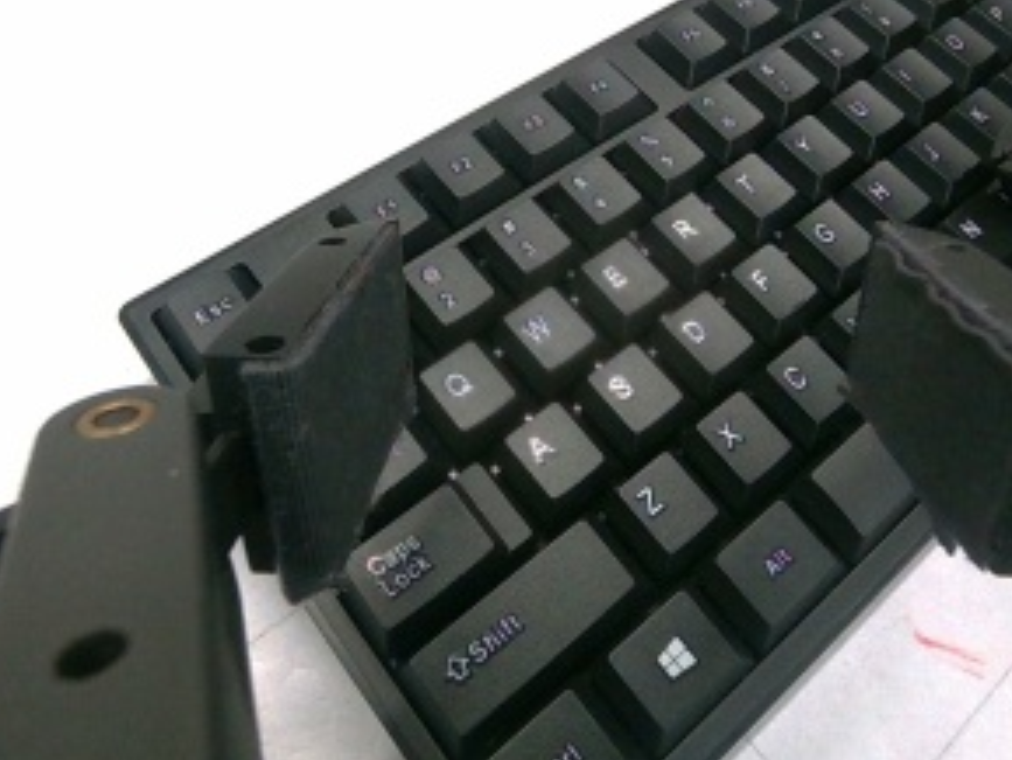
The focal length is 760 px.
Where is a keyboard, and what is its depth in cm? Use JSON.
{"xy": [646, 523], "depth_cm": 12.8}
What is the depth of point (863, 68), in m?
0.18
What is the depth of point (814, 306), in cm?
15.3
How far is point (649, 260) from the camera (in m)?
0.16
